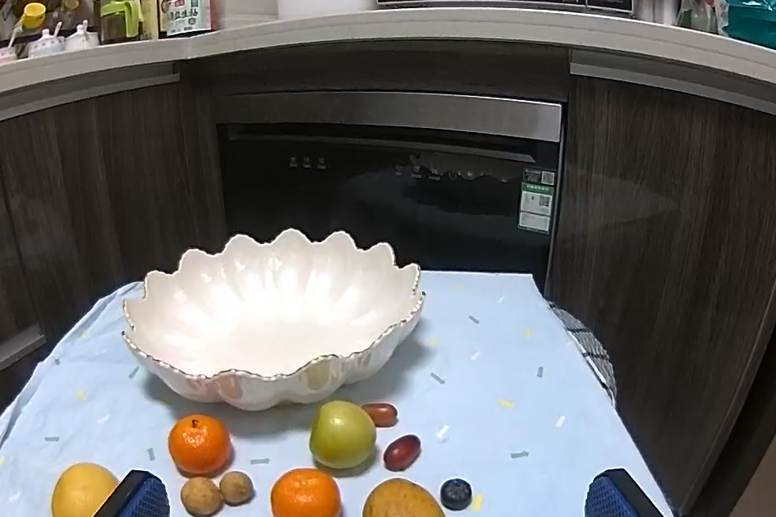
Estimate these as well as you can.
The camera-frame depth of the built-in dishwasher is 67.4 centimeters.
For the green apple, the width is 4.5 centimeters.
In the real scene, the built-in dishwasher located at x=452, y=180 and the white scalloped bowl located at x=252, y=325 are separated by 34.2 centimeters, point to point.
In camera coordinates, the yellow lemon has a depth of 26.3 centimeters.
